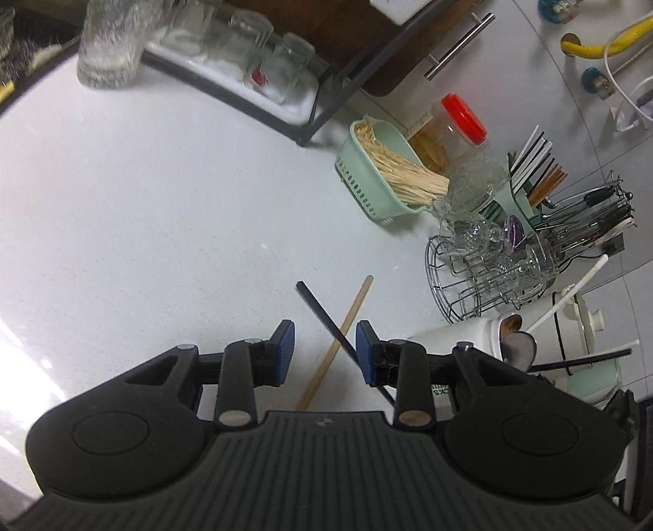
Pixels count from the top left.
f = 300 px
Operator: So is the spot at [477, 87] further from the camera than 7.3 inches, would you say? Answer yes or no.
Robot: yes
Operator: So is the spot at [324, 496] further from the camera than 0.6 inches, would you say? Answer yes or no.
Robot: yes
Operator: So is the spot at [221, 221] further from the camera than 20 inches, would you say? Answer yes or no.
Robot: no
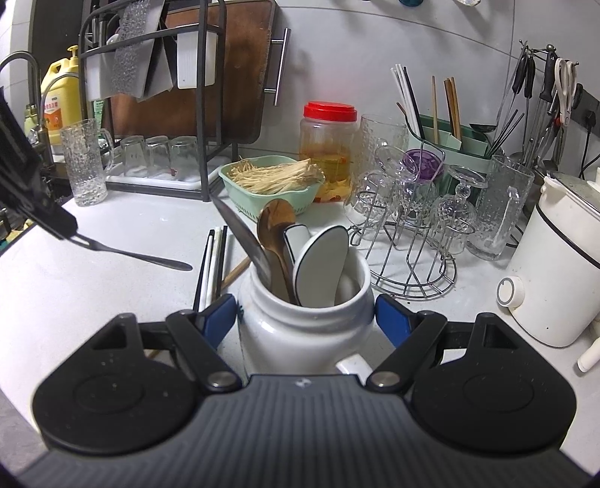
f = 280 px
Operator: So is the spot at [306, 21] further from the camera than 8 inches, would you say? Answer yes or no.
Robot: yes
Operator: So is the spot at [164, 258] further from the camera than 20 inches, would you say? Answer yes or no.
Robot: no
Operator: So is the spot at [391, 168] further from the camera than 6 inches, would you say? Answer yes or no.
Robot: yes
